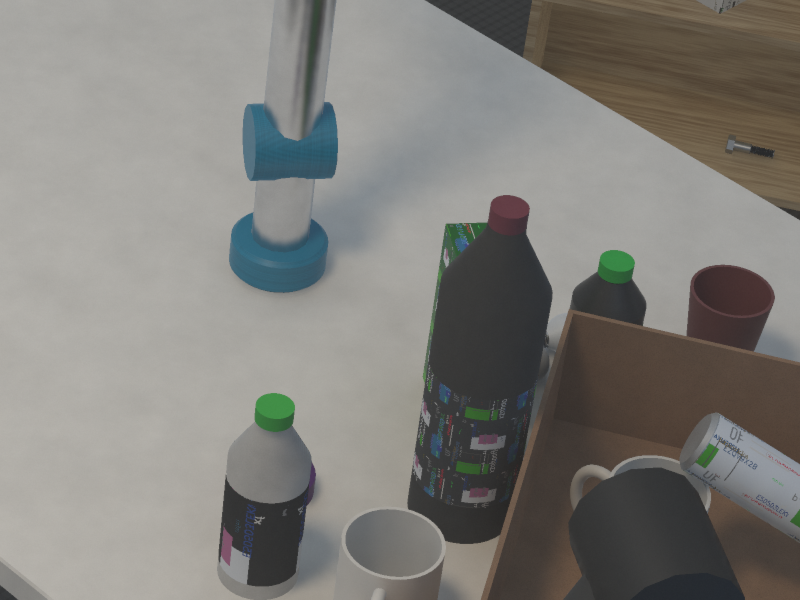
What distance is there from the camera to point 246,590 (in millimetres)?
2124

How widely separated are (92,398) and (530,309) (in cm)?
43.4

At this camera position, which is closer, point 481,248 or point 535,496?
point 481,248

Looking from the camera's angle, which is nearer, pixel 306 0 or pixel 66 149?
pixel 306 0

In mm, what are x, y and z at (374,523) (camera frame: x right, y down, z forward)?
(-20, 174, 2108)

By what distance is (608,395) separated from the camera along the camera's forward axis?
230.8 cm

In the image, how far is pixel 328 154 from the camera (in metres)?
2.360

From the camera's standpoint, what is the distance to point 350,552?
83.07 inches

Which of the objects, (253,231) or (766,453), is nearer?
(766,453)

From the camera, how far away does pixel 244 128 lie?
2.394m

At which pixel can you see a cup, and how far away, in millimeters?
(729, 306), 2397 millimeters

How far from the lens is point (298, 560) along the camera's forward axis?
6.995 feet

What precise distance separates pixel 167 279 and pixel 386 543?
0.424m

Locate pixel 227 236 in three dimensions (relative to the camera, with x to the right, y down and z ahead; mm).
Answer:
(-159, -59, 2494)

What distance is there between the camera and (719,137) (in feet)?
13.575

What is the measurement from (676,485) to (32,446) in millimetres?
688

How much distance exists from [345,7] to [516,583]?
0.857 metres

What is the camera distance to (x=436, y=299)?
230.3 cm
